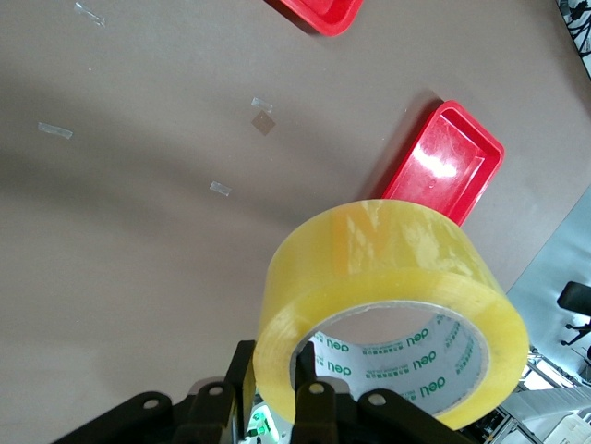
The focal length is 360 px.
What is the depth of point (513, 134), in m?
0.808
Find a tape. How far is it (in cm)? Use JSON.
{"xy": [423, 347], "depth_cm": 18.3}
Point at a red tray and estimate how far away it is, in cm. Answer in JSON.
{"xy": [454, 157], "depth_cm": 74.6}
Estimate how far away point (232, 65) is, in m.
0.456
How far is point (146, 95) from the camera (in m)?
0.426
